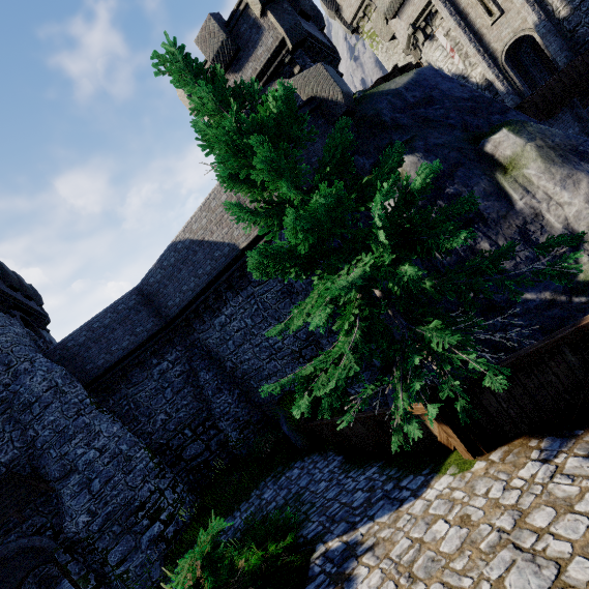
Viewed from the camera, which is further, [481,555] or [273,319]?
[273,319]

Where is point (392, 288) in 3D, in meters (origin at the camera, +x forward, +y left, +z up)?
(5.46, -1.60, 0.10)

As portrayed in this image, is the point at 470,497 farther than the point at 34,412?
No

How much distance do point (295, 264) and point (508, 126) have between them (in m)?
8.31

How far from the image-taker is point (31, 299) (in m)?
21.6

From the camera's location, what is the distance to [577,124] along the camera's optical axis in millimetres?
14764

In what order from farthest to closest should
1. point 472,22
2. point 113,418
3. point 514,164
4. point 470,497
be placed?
point 472,22 → point 113,418 → point 514,164 → point 470,497

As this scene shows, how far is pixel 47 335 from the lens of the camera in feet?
70.3

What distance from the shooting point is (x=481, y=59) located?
20.6 meters

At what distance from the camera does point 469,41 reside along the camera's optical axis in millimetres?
20554

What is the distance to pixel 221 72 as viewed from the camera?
23.3 ft

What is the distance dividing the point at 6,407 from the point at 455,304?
18.0 m

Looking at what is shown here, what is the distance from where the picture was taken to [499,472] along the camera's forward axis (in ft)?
16.6

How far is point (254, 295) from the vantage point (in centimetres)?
1502

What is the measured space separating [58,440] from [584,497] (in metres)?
17.0

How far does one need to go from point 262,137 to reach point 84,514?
16.0m

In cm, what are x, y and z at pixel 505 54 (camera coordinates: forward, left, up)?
(2024, -1257, 1432)

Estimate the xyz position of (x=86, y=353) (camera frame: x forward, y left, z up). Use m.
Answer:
(16.76, 10.74, -3.05)

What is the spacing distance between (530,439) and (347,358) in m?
3.13

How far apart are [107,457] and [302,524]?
1057 cm

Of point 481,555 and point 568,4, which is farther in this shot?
point 568,4

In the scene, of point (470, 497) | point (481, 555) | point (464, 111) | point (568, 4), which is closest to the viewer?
point (481, 555)

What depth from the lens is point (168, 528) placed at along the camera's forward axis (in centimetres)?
1388
